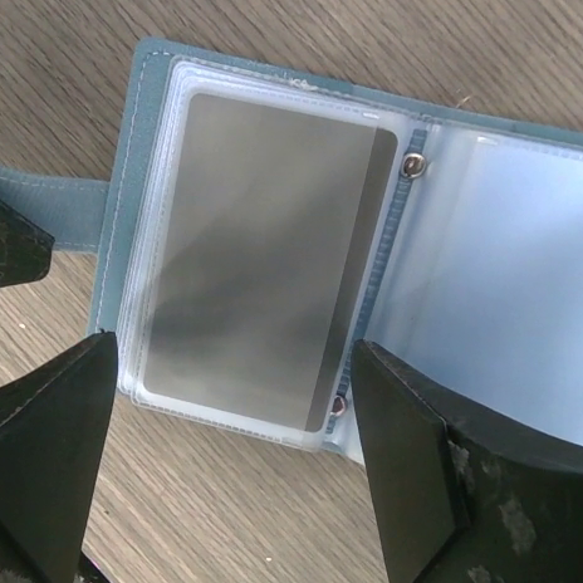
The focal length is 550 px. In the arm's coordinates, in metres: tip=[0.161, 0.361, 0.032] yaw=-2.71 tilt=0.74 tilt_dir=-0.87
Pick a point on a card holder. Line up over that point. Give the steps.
Card holder: at (334, 214)
Where the gripper would land: (232, 345)
Offset right in the image ~ 0.027 m
Offset up in the image ~ 0.037 m
Image right, in the arm's axes = (cos(yaw), sin(yaw)) = (cos(-2.71), sin(-2.71)) = (-0.908, -0.418)
Image up, in the arm's axes = (-sin(yaw), cos(yaw)) = (0.418, -0.908)
Move = offset right * image right + offset up * image up = 0.027 * (-0.908, -0.418) + 0.037 * (0.418, -0.908) = (-0.009, -0.045) m
Target = tip + move = (0.161, 0.361) + (-0.009, -0.045) = (0.152, 0.316) m
Distance to move = sqrt((-0.009)**2 + (-0.045)**2) = 0.046 m
Lined up already (within 0.02 m)? 0.046 >= 0.02, so no
